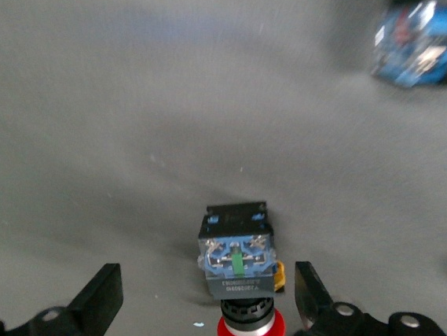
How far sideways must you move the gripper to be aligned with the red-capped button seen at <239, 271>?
Close to 1.5 cm right.
